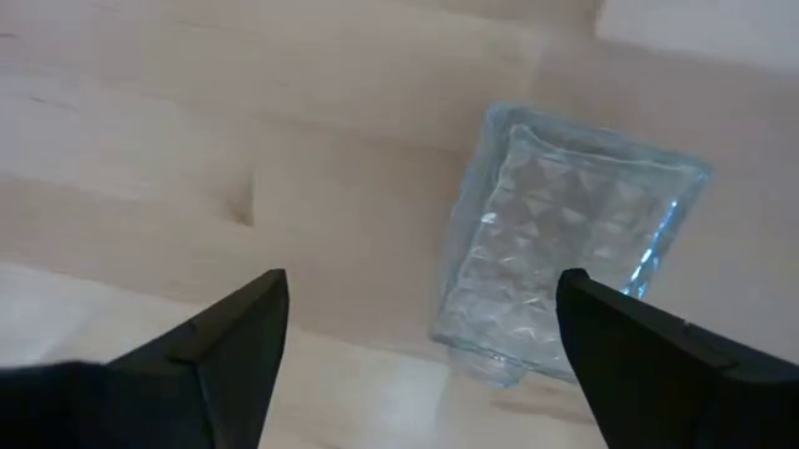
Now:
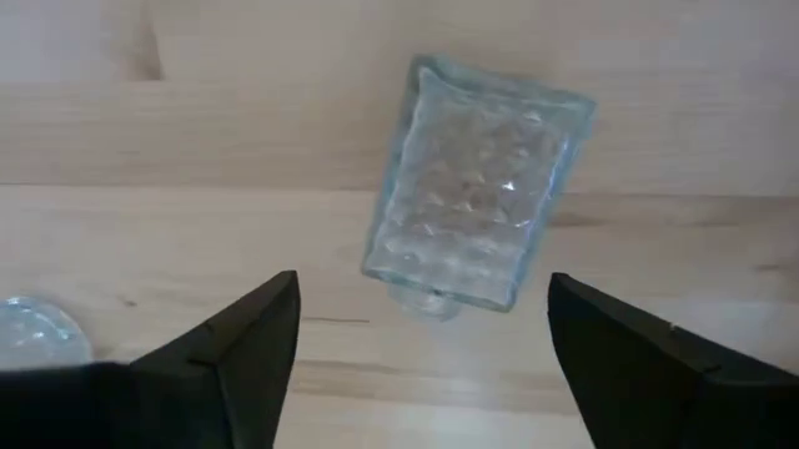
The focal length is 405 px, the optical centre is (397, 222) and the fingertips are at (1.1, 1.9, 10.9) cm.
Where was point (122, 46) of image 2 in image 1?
[220, 190]
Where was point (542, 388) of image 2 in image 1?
out of view
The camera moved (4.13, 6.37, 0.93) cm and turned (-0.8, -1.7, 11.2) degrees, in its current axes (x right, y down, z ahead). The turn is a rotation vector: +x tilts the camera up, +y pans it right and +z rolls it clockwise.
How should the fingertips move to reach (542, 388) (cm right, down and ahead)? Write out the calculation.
Match in image 1: out of view, so can't triangulate
Depth by eye ≈ 20.4 cm
Right of the camera ≈ 7.4 cm
Down from the camera ≈ 8.5 cm
From the fingertips = (right, down, depth) − fingertips = (7.4, 8.5, 20.4) − (1.1, 1.9, 10.9) = (6.3, 6.6, 9.5) cm
If I closed now, would that point be between the fingertips? no
